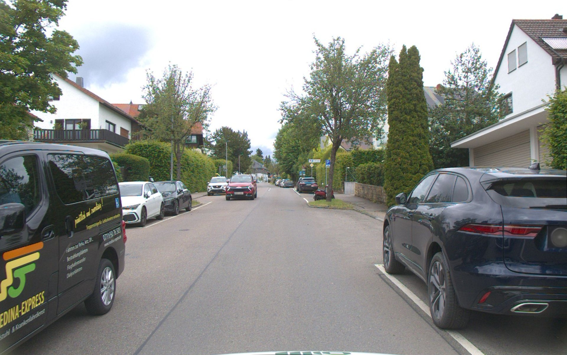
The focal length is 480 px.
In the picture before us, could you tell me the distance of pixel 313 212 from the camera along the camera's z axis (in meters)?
21.6

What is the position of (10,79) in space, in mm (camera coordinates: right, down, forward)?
(-8920, -2918, 15309)

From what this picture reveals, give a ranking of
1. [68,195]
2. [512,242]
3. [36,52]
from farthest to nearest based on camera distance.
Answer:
[36,52] → [68,195] → [512,242]

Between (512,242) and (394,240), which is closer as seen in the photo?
(512,242)

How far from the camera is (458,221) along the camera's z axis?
4.83 meters

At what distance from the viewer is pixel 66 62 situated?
58.0 ft

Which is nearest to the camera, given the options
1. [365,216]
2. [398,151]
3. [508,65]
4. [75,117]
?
[365,216]

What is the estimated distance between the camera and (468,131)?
22656 millimetres

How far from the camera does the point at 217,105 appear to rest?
2745cm

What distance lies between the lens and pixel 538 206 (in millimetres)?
4200

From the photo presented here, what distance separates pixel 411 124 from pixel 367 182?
9875 millimetres

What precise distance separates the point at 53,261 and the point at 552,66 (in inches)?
1257

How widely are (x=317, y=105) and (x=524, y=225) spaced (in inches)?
903

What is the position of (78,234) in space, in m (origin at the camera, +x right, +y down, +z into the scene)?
(-2.00, 0.54, 4.55)

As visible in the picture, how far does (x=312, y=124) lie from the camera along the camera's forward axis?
26.9 meters

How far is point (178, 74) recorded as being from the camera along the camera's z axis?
26.4 meters

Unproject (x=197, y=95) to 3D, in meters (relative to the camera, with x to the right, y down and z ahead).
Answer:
(-5.12, -4.25, 27.01)

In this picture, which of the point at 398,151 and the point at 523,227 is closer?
the point at 523,227

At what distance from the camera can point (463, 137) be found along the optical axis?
24.0 m

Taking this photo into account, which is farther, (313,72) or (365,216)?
(313,72)

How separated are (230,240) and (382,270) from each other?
471 cm

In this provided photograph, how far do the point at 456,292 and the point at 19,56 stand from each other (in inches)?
649

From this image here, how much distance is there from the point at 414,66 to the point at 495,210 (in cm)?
1995
